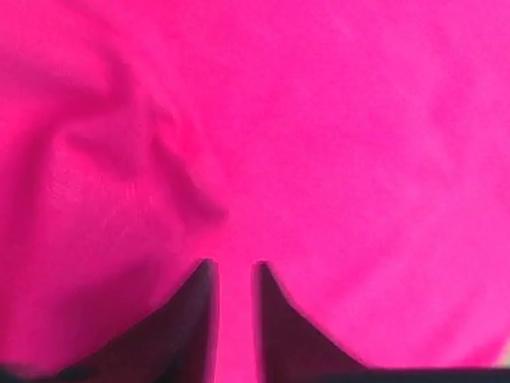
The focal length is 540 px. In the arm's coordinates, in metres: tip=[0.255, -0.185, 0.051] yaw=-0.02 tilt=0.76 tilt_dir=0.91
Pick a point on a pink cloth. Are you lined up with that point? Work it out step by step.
Pink cloth: pixel (391, 82)
Where the gripper would land if lowered vertically: (183, 233)
Gap right in the image ≈ 0.085 m
Gap up in the image ≈ 0.046 m
Image right, in the arm's axes = (cos(yaw), sin(yaw)) = (cos(-0.02), sin(-0.02)) = (1.000, -0.020)
Image up, in the arm's axes = (-sin(yaw), cos(yaw)) = (0.020, 1.000)
Move = gap right · image right + gap up · image up = 0.085 · (1.000, -0.020) + 0.046 · (0.020, 1.000) = (0.086, 0.044) m
Target = tip + move = (0.255, -0.185) + (0.086, 0.044) = (0.341, -0.141) m
Distance to move = √(0.086² + 0.044²) = 0.097 m
Lined up (within 0.02 m)? 0.097 ≥ 0.02, so no
